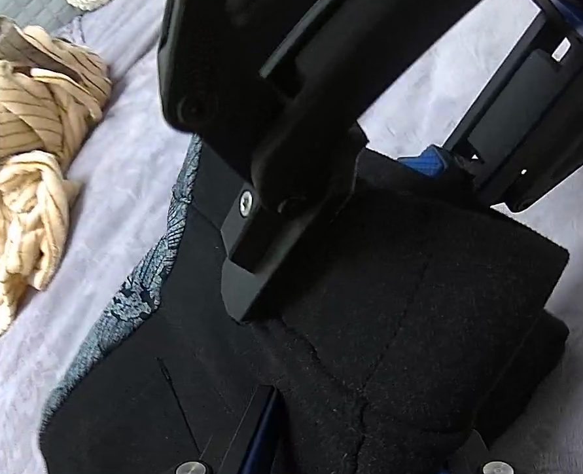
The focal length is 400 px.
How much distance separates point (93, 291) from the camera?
0.310m

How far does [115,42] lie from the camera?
664 millimetres

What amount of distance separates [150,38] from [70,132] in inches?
8.02

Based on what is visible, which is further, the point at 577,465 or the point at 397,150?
the point at 397,150

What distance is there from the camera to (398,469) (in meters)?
0.080

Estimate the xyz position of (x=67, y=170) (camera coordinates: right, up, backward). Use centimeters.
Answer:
(-29.8, 9.5, -47.3)

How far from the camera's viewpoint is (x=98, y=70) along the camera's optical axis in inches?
21.97

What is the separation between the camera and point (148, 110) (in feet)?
1.387

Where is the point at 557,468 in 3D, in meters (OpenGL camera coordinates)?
(0.092, -0.080, -0.102)

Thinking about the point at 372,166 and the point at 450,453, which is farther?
the point at 372,166

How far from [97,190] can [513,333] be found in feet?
1.354

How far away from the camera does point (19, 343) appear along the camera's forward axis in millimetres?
345

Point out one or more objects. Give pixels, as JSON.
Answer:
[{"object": "grey patterned band", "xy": [149, 263]}]

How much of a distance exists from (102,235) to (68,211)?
99mm

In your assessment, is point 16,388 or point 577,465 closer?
point 577,465

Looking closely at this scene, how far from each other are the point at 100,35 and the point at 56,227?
1.995ft

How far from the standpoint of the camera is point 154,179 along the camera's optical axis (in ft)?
1.109

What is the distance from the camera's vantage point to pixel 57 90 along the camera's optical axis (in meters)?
0.494
